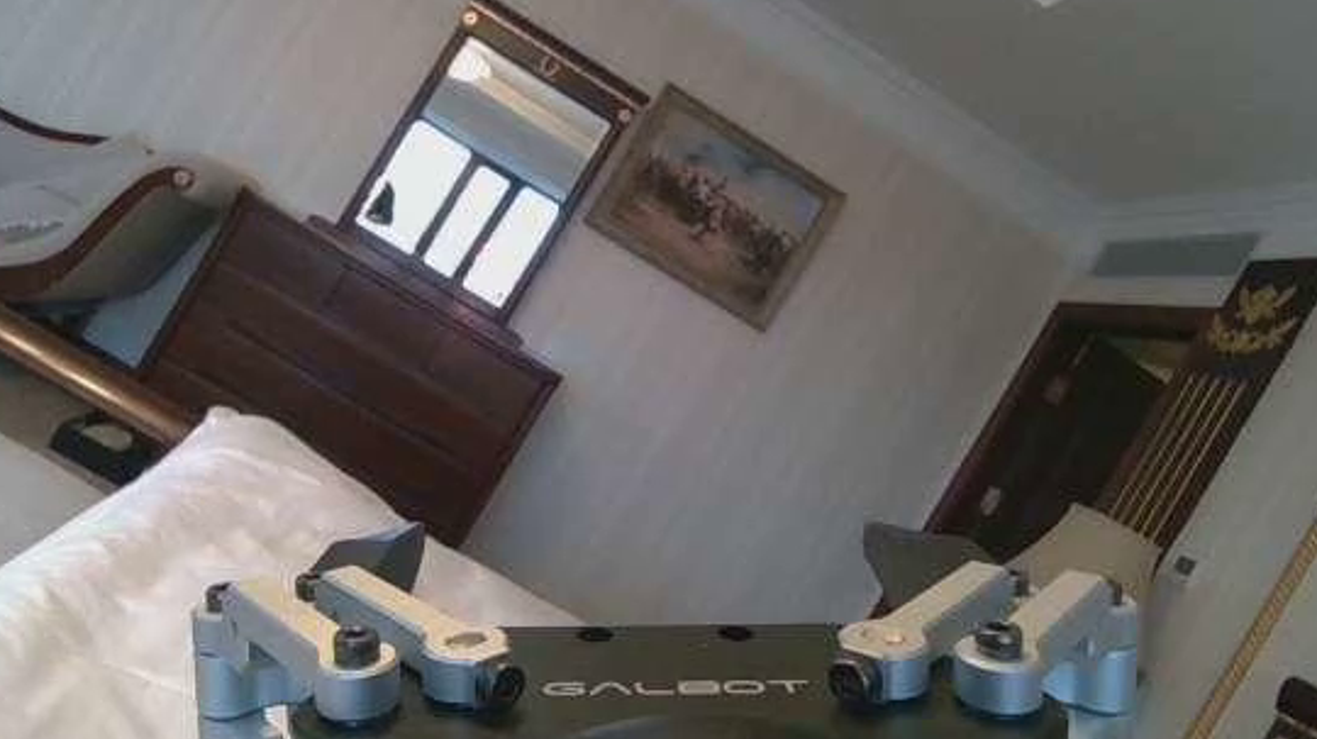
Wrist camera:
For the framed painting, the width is 0.82 m.
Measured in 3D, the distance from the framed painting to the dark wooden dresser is 1.45 m.
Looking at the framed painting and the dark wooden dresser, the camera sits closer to the dark wooden dresser.
